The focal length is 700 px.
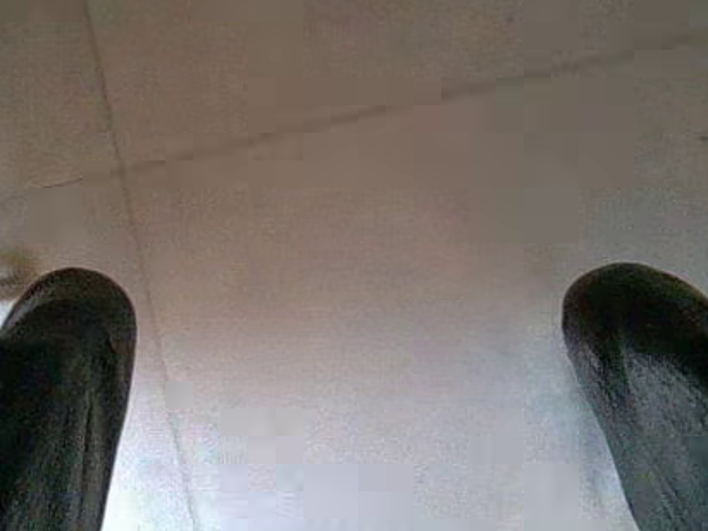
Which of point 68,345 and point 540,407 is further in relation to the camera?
point 540,407

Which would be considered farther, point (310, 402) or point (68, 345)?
point (310, 402)

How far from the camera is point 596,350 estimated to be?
9.5 cm

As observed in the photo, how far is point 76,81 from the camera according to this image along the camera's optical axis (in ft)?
2.263

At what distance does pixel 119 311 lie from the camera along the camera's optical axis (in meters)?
0.091

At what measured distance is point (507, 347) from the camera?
658 mm

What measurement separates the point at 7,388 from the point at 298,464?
25.79 inches

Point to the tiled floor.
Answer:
(407,237)

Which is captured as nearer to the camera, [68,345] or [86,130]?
[68,345]

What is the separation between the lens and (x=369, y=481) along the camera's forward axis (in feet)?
2.261

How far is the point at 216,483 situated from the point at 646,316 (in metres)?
0.687

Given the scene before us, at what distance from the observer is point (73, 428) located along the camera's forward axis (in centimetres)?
7.0

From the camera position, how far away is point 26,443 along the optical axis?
0.206ft

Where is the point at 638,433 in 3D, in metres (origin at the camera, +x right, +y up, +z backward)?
(0.034, -0.020, -0.087)

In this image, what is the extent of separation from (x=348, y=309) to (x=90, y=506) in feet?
1.965

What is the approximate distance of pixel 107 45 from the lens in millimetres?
682

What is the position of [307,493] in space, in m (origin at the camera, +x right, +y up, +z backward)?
(-0.047, -0.229, -0.699)
